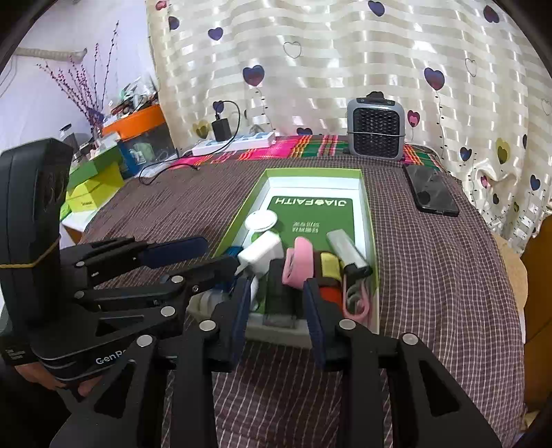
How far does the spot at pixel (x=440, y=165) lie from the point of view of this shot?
Around 36.1 cm.
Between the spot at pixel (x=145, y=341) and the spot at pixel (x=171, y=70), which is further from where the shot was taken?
the spot at pixel (x=171, y=70)
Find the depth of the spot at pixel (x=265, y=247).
Maybe 19.7 cm.
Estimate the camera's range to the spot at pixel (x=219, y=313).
I'd say 8.5 cm.
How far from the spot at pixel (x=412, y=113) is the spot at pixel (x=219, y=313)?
Just about 62.7 cm.
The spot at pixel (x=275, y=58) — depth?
The spot at pixel (x=275, y=58) sits about 42.1 cm away.
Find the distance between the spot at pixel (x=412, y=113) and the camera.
About 41.8 cm from the camera.
